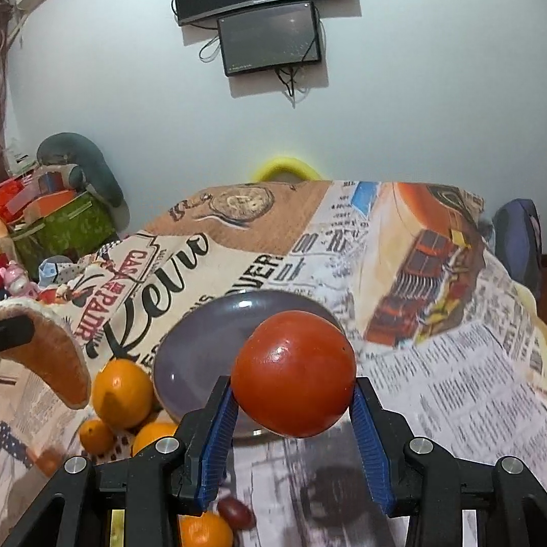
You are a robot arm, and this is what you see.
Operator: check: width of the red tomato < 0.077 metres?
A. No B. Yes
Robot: B
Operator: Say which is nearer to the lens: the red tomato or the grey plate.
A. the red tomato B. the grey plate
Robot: A
